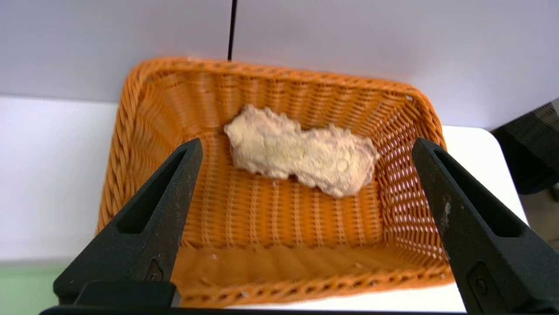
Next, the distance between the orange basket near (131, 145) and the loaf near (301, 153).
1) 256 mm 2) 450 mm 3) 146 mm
3
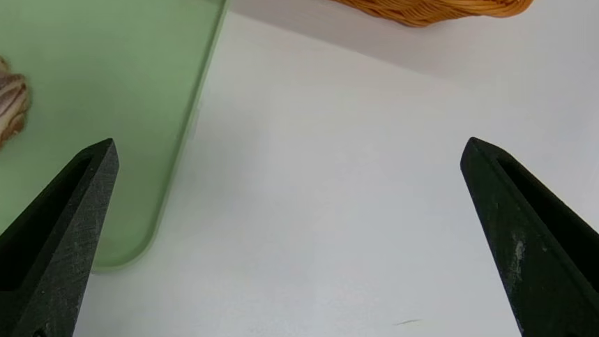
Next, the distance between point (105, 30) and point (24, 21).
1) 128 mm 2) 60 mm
2
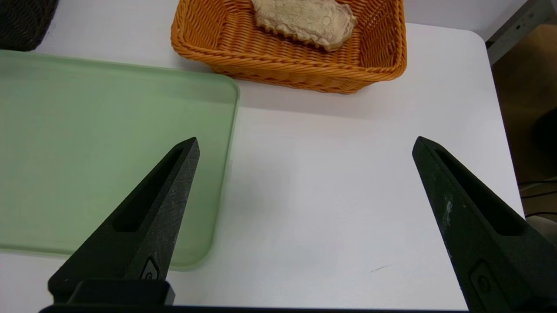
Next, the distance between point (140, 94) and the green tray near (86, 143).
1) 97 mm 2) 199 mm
1
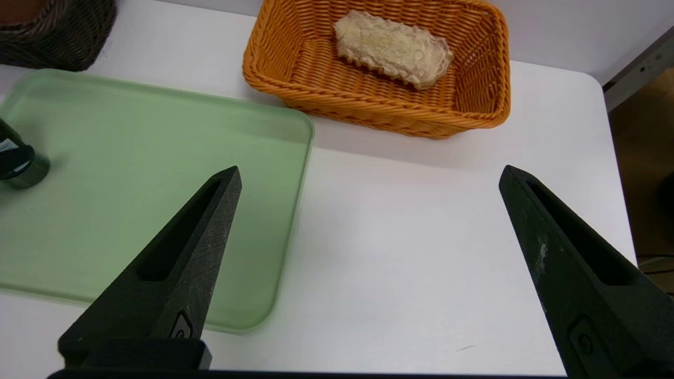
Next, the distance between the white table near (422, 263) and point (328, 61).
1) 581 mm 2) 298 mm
2
